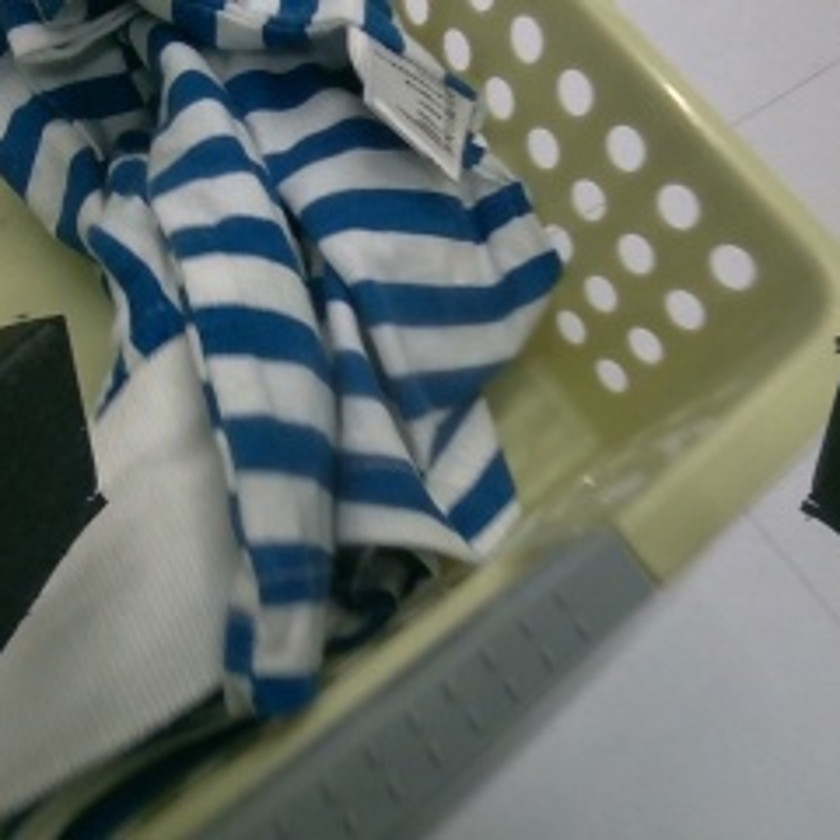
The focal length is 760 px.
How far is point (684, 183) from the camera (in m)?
0.138
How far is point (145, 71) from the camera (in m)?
0.166
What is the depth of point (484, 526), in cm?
15.6
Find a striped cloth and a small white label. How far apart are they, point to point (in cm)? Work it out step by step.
Striped cloth: at (344, 271), depth ≈ 14.0 cm
Small white label: at (421, 106), depth ≈ 14.6 cm
Offset in the image plane ≈ 3.6 cm
Depth offset = 14.6 − 14.0 = 0.6 cm
Total distance = √(offset in the image plane² + depth offset²) = √(3.6² + 0.6²) = 3.6 cm
